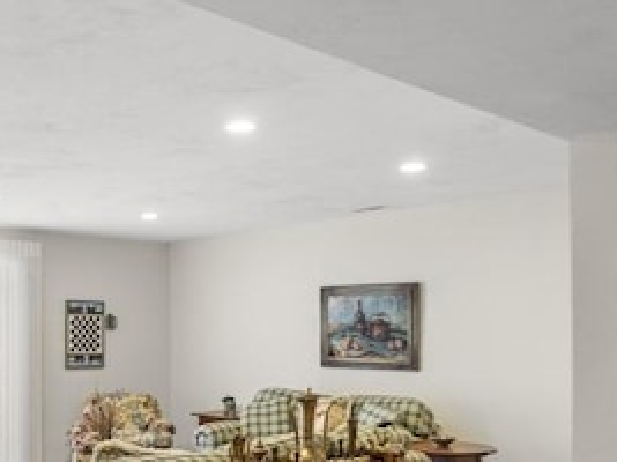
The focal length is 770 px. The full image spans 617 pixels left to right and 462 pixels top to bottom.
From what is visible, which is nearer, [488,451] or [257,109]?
[257,109]

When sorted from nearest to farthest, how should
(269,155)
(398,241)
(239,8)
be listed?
(239,8)
(269,155)
(398,241)

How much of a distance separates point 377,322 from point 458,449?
159cm

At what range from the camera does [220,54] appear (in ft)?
9.85

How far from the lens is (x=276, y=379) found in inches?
292

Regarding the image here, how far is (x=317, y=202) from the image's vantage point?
622cm

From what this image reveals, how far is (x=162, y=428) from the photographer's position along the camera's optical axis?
23.3ft

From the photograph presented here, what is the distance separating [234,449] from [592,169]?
5.64ft

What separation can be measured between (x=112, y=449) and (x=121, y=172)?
1.76m

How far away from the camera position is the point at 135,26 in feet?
8.82

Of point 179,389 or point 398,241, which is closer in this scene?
point 398,241

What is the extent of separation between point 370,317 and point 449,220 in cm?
104

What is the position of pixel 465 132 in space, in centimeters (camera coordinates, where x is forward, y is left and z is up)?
(433, -78, 48)

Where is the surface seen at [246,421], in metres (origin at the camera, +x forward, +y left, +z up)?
(6.85, 0.57, -1.73)

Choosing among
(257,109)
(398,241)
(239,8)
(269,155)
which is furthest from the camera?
(398,241)

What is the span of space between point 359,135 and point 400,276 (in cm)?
261

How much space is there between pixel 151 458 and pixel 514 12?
215 centimetres

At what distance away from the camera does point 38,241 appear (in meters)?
7.34

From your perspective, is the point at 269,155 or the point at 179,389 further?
the point at 179,389

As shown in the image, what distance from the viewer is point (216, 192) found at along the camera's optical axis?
5.70 meters

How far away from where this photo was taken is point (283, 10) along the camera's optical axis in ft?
6.42

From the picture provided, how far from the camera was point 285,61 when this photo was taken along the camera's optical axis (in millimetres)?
3126

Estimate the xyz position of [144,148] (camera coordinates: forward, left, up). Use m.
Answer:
(4.31, 0.92, 0.45)
